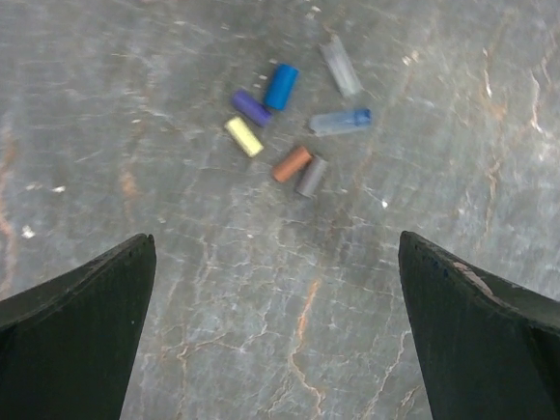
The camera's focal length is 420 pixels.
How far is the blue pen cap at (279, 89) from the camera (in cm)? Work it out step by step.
Real size: about 3.1 cm
Edges: (272, 107), (289, 66)
Apparent size = sqrt((289 - 272)^2 + (107 - 66)^2) = 44 px
Depth = focal length * real size / apparent size = 420 * 3.1 / 44 = 29.6 cm
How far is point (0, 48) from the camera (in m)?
0.31
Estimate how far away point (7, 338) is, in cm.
6.9
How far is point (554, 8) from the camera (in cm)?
28.8
